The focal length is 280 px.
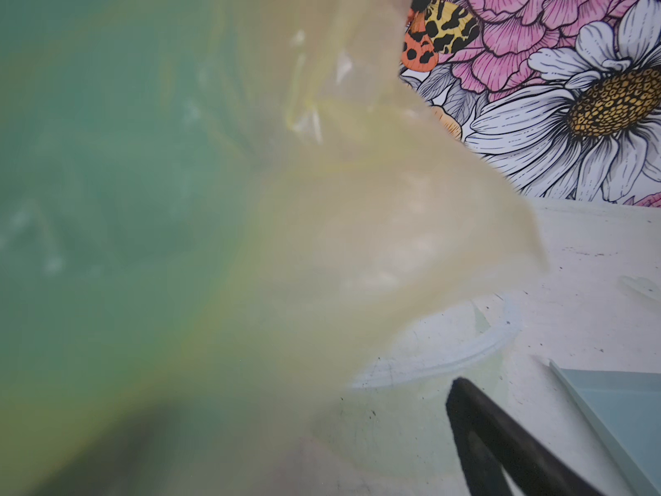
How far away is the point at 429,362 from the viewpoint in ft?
0.760

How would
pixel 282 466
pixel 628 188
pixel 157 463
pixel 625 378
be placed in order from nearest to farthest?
pixel 157 463, pixel 282 466, pixel 625 378, pixel 628 188

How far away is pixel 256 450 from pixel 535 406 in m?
0.199

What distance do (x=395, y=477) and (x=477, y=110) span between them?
410 mm

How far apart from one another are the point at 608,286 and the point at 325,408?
328 millimetres

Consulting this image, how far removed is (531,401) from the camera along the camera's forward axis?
0.217 m

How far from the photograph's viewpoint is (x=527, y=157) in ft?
1.402

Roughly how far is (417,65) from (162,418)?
17.15 inches

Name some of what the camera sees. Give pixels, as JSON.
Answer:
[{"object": "bin liner", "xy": [101, 215]}]

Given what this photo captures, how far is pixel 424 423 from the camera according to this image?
19.9cm

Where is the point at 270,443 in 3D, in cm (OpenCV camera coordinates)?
(-3.9, 11.7, 18.1)

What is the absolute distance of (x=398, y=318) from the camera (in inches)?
10.22

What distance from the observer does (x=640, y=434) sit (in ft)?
0.681

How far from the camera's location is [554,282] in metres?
0.312

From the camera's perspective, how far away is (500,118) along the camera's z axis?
396 millimetres

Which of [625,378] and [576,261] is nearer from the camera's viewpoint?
[625,378]

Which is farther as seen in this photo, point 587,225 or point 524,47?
point 587,225

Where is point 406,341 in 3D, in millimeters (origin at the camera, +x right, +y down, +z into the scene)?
(64, 74, 243)
